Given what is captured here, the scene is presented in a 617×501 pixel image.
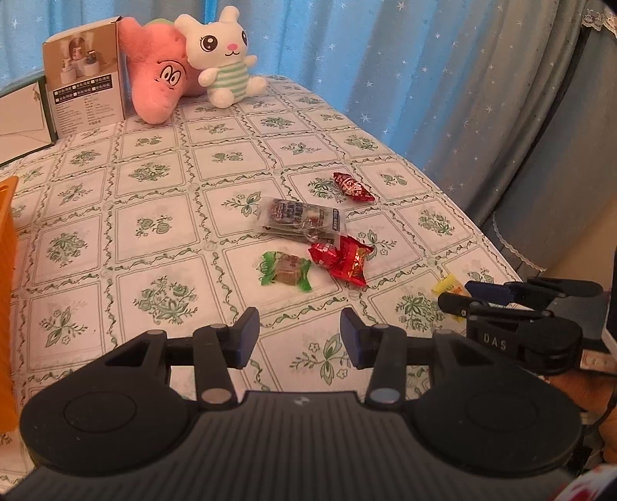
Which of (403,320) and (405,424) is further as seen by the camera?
(403,320)

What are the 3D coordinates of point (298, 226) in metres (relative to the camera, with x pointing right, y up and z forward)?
(-0.002, 0.016, 0.258)

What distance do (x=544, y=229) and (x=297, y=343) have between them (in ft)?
3.811

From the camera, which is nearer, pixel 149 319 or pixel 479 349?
pixel 479 349

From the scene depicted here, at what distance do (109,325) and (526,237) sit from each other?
1.291m

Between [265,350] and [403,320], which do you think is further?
[403,320]

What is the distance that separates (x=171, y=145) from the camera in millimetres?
348

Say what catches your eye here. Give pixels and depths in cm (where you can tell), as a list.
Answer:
- floral tablecloth (154, 231): 25.1 cm
- orange basket (7, 300)
- green-wrapped candy (285, 271): 23.2 cm
- clear packet (299, 217)

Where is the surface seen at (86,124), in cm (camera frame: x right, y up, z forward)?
(-36.6, 20.4, 35.8)

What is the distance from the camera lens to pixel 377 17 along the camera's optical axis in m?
0.579

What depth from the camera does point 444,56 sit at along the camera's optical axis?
2.261ft

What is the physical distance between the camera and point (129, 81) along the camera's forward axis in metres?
0.374

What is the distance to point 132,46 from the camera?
322 millimetres

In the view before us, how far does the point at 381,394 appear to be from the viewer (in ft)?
0.197

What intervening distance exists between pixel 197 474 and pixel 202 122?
1.479ft

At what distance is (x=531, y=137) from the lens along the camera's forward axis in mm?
796

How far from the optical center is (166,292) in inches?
8.39
